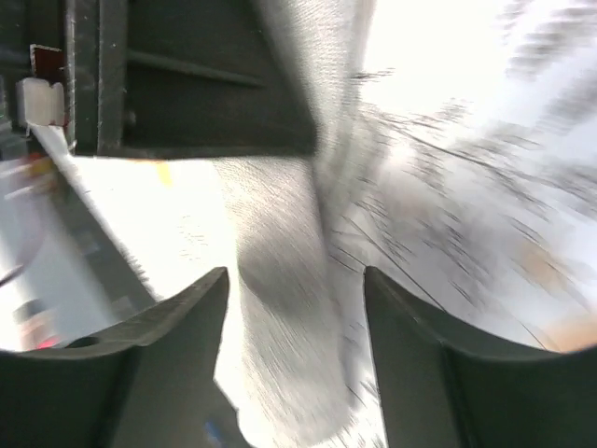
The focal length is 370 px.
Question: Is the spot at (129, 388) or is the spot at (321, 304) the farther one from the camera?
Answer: the spot at (321, 304)

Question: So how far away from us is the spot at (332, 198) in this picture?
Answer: approximately 6.5 inches

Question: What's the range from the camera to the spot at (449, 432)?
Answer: approximately 2.7 inches

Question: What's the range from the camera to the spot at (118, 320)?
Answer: approximately 15.5 inches

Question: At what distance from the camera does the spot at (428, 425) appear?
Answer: approximately 3.0 inches

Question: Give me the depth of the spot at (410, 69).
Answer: approximately 5.0 inches

